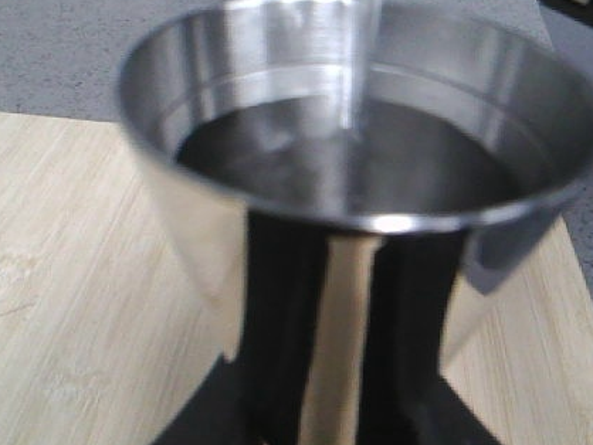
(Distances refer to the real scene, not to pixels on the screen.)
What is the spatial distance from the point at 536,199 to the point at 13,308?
20.6cm

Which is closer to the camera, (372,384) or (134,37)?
(372,384)

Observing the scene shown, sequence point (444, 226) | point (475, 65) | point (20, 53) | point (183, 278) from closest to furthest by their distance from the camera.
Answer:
point (444, 226)
point (475, 65)
point (183, 278)
point (20, 53)

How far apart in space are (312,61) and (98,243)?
174mm

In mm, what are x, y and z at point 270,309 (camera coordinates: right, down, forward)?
(-3, 9, 75)

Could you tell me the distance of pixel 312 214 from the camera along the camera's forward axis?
0.216 ft

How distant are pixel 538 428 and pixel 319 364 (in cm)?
16.0

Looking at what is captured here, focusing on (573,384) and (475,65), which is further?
(573,384)

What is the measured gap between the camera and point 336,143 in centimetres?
12.3

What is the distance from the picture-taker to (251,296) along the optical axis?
0.248ft

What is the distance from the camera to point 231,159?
4.64 inches

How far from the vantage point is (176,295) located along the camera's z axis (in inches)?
9.90

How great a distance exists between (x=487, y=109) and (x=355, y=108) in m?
0.023

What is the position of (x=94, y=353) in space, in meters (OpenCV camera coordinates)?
(-0.064, 0.042, 0.231)

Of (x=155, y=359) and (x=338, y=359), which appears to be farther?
(x=155, y=359)

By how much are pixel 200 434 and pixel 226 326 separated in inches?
0.49

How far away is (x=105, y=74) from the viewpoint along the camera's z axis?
417mm

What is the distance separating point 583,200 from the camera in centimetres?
34.1

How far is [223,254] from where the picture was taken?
76mm

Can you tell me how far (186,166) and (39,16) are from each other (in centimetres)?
42.1

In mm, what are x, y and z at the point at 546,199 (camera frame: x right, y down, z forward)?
(29, -3, 81)

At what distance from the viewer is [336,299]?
0.071 metres

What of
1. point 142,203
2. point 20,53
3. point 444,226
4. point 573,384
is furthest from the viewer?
point 20,53
